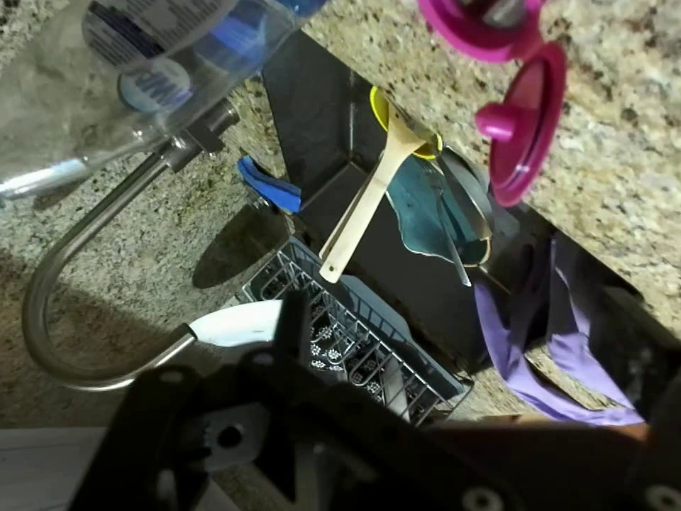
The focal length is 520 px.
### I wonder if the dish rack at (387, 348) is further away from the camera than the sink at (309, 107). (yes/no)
Yes.

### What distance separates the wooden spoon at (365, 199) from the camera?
It's 596 millimeters away.

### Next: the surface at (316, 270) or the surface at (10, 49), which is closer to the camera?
The surface at (10, 49), it seems.

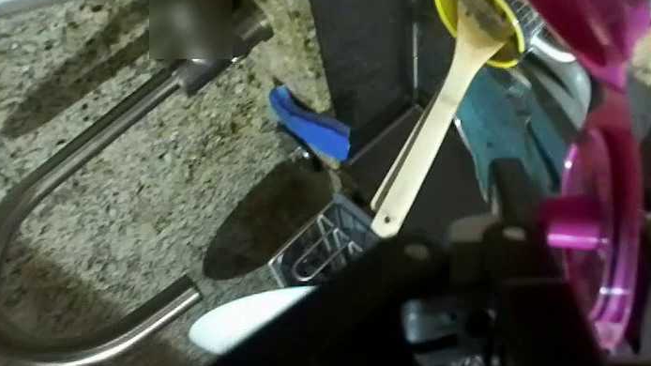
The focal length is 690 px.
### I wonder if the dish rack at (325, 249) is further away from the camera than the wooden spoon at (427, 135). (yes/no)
Yes.

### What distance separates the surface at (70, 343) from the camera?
It's 548 millimeters away.

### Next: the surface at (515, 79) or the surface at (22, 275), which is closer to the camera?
The surface at (515, 79), it seems.

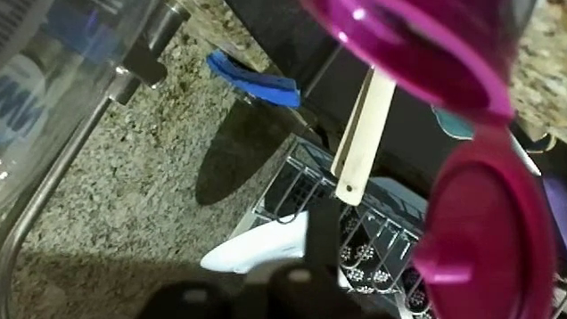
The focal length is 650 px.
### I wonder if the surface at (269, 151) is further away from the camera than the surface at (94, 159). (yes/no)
Yes.

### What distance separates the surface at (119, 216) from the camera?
It's 914 millimeters away.

